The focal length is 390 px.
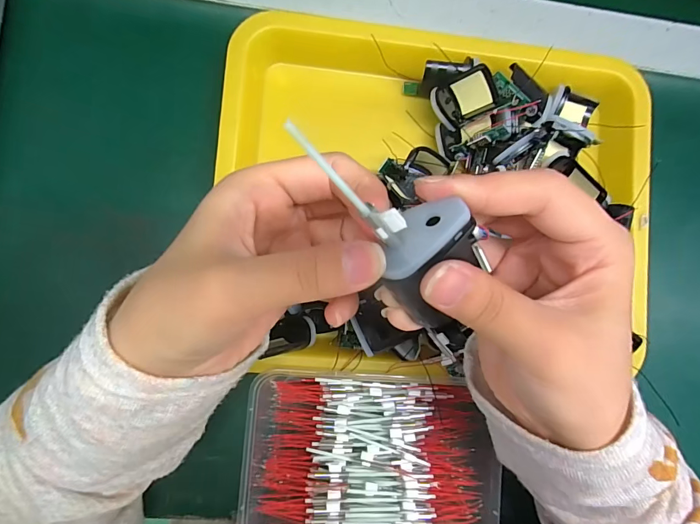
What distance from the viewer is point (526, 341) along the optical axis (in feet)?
0.407

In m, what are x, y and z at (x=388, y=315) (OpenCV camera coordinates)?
(0.015, 0.021, 0.151)

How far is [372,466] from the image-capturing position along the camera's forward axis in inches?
10.26

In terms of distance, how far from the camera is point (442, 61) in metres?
0.293

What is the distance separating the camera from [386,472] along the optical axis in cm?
26.0

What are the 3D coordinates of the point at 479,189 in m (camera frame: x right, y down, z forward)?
(0.041, -0.023, 0.124)

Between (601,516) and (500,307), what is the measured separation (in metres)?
0.158

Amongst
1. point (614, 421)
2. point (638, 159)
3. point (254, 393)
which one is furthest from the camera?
point (638, 159)

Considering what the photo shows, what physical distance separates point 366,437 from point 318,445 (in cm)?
3.3

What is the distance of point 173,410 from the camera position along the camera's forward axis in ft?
0.542

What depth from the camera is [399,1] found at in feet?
1.091

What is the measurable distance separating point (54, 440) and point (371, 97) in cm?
30.2

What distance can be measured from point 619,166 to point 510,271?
0.771 feet

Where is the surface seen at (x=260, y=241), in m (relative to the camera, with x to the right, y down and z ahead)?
(-0.035, -0.008, 0.155)

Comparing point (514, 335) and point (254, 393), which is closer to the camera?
point (514, 335)

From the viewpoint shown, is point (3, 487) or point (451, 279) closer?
point (451, 279)

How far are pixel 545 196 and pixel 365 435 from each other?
207 millimetres

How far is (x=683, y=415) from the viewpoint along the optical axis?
36.3 centimetres

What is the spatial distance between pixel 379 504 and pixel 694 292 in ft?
1.131

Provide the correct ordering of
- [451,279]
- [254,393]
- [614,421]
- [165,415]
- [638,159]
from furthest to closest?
[638,159], [254,393], [165,415], [614,421], [451,279]

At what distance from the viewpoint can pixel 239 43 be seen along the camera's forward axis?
0.941 ft

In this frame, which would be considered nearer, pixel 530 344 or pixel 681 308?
pixel 530 344

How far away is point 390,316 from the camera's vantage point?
151 millimetres
